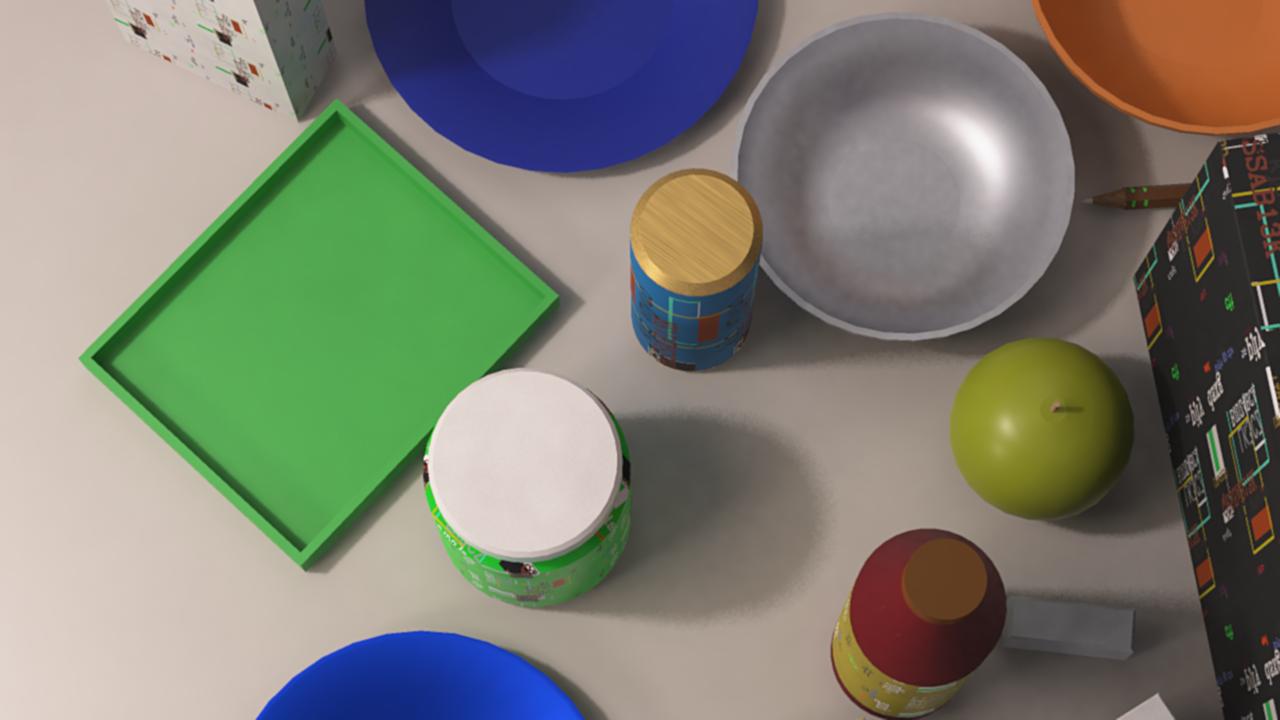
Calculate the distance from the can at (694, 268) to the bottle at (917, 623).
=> 0.17 m.
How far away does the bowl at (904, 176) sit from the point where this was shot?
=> 1.24 m.
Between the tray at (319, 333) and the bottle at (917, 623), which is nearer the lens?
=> The bottle.
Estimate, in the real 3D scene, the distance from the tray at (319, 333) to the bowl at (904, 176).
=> 0.27 m.
